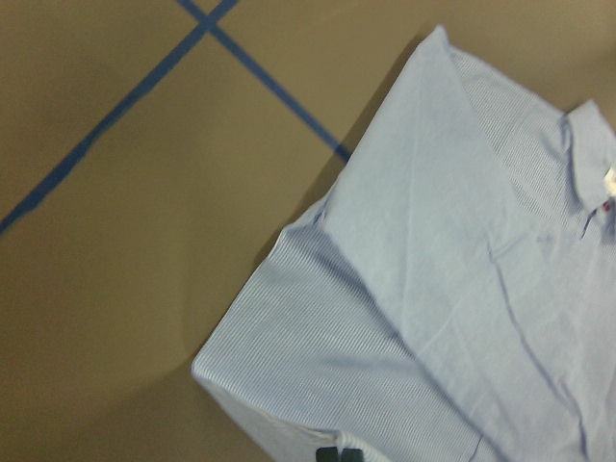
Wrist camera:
Operator: From where the camera is, is the surface at (41, 189) the more distant one compared to the surface at (524, 178)?
Robot: No
Operator: In terms of distance to the camera, which is greater: the surface at (412, 159) or the surface at (218, 278)?
Robot: The surface at (412, 159)
Operator: Which has the larger distance to the camera, the surface at (392, 94) or the surface at (131, 181)?
Robot: The surface at (392, 94)
Operator: camera to the surface at (185, 58) distance pls
Roughly is fine.
Robot: 36 cm
Operator: Please compute the straight-line distance between the surface at (392, 94) and the surface at (218, 278). Roughly is fine.
Robot: 23 cm
Operator: what is distance between the surface at (131, 181) and the surface at (524, 178)
Roughly is fine.
Robot: 38 cm
